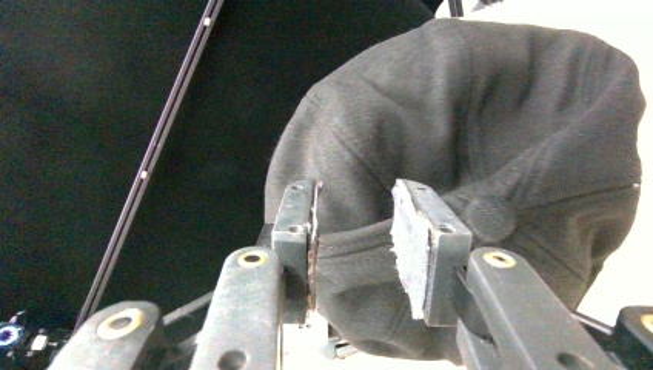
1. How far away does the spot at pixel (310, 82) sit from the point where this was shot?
Approx. 1206 mm.
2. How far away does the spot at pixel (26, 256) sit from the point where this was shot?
Approx. 1042 mm.
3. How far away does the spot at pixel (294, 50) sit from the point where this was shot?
Approx. 1158 mm.
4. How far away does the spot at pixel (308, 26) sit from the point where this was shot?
Approx. 1153 mm.
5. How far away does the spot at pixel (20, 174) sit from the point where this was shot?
Approx. 979 mm.
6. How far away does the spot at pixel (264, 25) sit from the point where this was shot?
Approx. 1101 mm.
